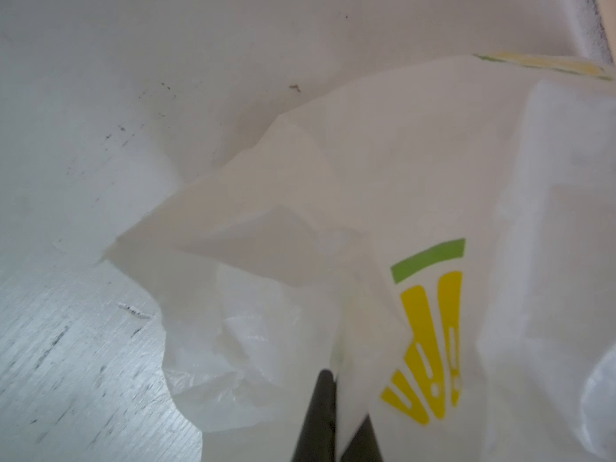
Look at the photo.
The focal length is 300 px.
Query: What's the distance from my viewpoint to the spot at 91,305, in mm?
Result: 148 millimeters
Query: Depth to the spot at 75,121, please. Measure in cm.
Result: 13.3 centimeters
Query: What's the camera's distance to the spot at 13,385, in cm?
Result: 14.5 centimeters
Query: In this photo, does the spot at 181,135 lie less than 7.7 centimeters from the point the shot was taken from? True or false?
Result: false
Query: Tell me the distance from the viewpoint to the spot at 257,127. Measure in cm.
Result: 15.6 centimeters
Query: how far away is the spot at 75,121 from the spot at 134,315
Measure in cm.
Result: 8.5 centimeters
